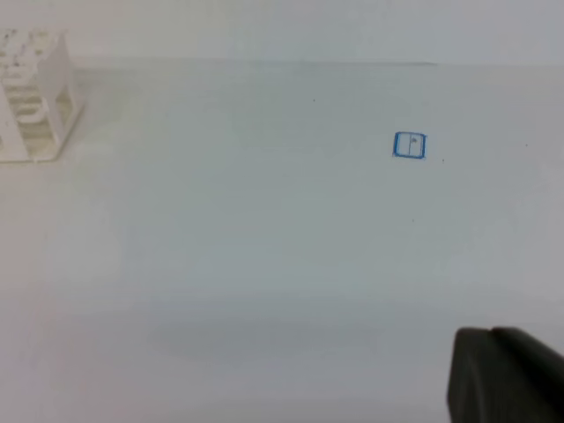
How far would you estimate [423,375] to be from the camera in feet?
0.97

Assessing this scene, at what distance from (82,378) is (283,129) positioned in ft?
0.89

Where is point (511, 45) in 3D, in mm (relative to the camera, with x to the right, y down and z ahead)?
(252, -191, 569)

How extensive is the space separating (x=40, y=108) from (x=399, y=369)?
12.45 inches

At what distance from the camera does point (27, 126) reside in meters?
0.42

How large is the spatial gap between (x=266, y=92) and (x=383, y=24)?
0.480 ft

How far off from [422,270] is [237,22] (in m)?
0.34

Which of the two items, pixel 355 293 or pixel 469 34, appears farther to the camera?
pixel 469 34

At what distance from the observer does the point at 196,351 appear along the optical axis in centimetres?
29.9

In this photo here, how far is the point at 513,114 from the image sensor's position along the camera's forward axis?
0.51 metres

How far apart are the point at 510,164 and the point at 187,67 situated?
323mm

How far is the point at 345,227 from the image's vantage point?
38.0cm

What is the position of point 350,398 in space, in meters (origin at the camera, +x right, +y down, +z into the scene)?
(0.041, 0.090, 0.283)

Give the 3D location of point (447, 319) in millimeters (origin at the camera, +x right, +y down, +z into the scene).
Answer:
(105, 55, 323)

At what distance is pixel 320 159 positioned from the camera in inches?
17.32

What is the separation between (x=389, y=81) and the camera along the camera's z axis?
544 millimetres

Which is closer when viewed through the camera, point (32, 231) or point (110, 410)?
point (110, 410)

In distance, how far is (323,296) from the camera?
1.091ft

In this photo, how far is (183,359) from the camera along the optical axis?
0.29 m

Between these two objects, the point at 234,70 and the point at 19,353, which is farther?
the point at 234,70

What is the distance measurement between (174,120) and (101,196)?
115 millimetres

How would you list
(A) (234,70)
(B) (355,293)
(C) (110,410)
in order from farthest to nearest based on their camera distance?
1. (A) (234,70)
2. (B) (355,293)
3. (C) (110,410)

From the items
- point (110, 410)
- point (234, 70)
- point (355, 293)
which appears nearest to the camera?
point (110, 410)
